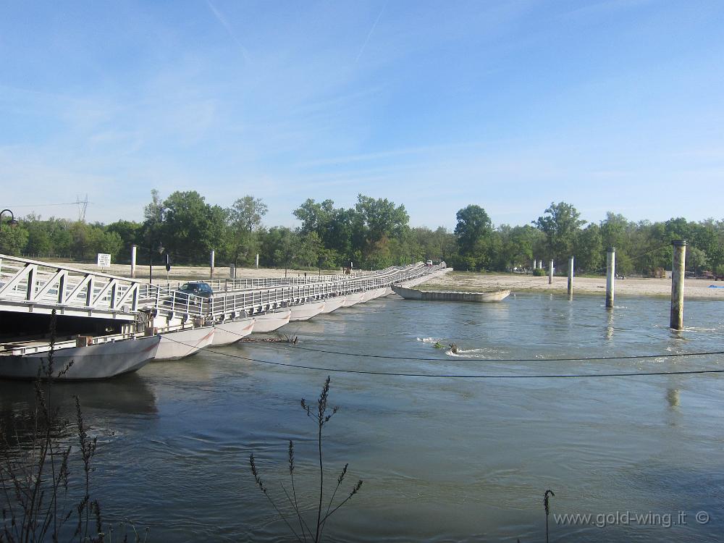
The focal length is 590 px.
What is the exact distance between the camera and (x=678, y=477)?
39.5ft

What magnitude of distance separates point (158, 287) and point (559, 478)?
60.1 feet

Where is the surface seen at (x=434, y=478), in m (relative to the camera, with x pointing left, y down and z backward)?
(-1.42, 4.10, -11.70)

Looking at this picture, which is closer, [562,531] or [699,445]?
[562,531]

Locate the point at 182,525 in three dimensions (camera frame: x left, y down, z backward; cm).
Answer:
(287, 406, -944)

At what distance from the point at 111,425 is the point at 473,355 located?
16805mm

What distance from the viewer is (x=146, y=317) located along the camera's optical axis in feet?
74.1

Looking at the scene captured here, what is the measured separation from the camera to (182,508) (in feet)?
33.0

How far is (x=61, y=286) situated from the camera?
17391 millimetres

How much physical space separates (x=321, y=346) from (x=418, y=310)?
23.3m

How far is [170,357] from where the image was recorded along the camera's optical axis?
22953 mm

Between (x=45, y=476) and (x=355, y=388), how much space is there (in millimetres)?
10392

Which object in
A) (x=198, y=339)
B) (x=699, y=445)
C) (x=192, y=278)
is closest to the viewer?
(x=699, y=445)

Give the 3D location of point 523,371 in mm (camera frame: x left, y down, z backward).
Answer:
(-6390, 3931, -23359)

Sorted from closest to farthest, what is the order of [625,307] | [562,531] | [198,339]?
1. [562,531]
2. [198,339]
3. [625,307]

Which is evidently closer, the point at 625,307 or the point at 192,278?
the point at 625,307

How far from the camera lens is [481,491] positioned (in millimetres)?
11141

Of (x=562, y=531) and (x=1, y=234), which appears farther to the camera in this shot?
(x=1, y=234)

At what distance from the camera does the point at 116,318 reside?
839 inches

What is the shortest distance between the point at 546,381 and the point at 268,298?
18.7m

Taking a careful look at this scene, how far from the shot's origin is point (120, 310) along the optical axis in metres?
21.0

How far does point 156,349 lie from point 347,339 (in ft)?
45.3

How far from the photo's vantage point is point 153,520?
9602 mm
